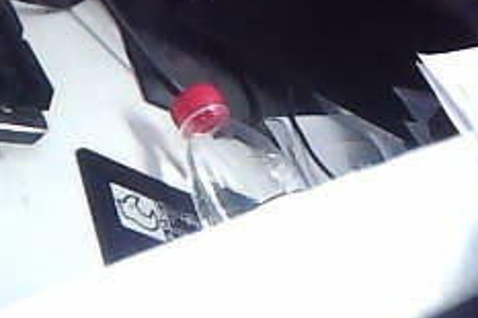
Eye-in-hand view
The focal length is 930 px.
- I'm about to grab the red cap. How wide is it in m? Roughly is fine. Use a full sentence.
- The width of the red cap is 0.03 m.
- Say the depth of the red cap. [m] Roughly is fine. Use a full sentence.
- The red cap sits 0.54 m from the camera.
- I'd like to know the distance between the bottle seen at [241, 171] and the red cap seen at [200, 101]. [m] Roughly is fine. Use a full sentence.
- The bottle seen at [241, 171] and the red cap seen at [200, 101] are 0.06 m apart.
